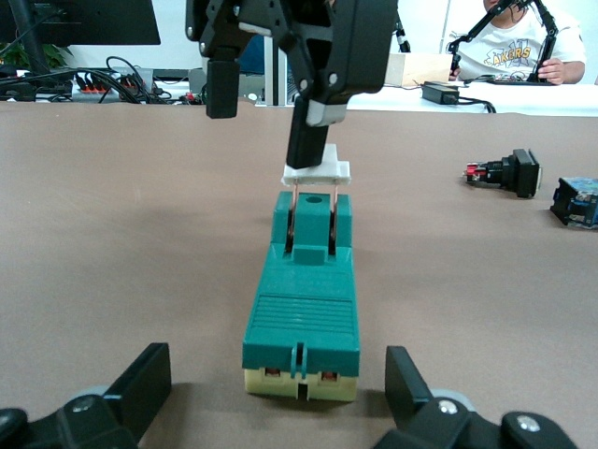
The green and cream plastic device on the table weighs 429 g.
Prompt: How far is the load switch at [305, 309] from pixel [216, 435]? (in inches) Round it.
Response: 2

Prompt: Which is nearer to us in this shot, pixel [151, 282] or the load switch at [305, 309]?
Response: load switch at [305, 309]

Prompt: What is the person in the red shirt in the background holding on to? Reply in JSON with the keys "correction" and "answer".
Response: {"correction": "The person's shirt is white, not red.", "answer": "black equipment that looks like small robot arms"}

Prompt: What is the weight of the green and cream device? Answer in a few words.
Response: 429 g

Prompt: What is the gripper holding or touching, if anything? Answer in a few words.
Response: Nothing is between the near jaws; the upper black arm touches a white plastic piece.

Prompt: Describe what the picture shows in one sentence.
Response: A black robot arm reaches down to the white top of a green and cream plastic device on a brown table, with two black gripper jaws in the foreground, small components to the right, and a person in a white shirt in the background.

